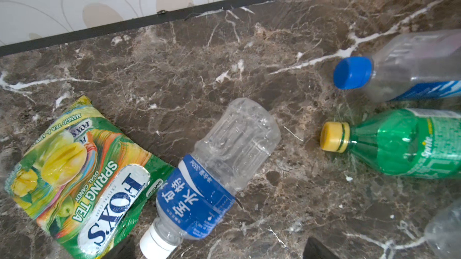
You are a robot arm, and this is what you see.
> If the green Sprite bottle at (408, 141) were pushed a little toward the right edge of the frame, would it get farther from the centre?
yes
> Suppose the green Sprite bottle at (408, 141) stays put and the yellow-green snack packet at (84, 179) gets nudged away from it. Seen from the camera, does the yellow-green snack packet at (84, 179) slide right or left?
left
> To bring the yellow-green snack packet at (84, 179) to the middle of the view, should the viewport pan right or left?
left
